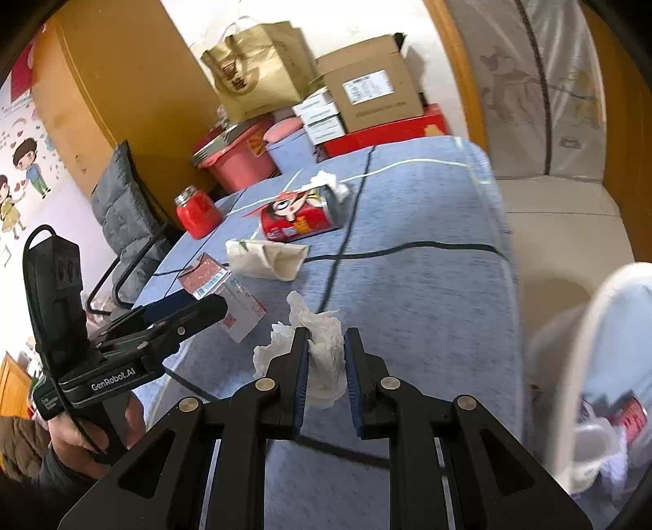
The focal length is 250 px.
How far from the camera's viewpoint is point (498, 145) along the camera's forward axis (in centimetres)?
85.9

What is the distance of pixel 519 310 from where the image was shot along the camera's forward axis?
0.463 ft

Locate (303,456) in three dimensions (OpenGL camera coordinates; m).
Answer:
(-0.013, -0.112, -0.124)

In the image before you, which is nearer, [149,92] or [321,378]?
[321,378]

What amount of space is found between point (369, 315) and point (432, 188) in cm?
17.1

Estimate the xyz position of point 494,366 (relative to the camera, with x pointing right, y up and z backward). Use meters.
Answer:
(0.103, -0.056, -0.119)

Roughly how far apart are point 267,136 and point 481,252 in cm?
87.8

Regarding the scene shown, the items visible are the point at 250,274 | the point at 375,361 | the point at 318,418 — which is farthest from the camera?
the point at 250,274

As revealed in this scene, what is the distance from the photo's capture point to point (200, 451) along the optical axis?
0.168 feet

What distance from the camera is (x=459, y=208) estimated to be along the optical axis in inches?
8.57

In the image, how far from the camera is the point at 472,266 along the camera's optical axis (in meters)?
0.170

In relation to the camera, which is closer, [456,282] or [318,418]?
[318,418]

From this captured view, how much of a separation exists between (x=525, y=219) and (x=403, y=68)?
75.5 centimetres

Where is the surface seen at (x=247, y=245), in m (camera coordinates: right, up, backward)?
(-0.076, 0.028, -0.240)

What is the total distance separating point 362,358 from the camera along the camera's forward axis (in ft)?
0.296

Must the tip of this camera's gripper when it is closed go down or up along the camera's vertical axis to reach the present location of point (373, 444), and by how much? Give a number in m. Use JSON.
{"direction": "down", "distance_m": 0.058}

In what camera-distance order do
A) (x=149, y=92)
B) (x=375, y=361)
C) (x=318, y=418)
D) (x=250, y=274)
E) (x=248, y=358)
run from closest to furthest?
(x=375, y=361)
(x=318, y=418)
(x=248, y=358)
(x=250, y=274)
(x=149, y=92)

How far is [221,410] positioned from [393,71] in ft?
2.567

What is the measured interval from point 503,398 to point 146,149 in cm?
104.3

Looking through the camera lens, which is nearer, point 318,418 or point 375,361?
point 375,361

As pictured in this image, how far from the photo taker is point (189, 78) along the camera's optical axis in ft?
2.365

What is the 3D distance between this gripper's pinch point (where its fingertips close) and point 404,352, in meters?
0.055

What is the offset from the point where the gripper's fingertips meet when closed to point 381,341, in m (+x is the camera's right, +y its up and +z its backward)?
(0.037, -0.009, -0.033)

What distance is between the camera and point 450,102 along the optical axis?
2.055 ft

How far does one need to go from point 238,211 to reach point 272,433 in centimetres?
48.0

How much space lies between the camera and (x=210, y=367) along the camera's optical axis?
210 mm

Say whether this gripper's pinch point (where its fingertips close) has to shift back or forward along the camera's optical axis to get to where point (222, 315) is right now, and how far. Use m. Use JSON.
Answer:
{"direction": "forward", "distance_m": 0.033}
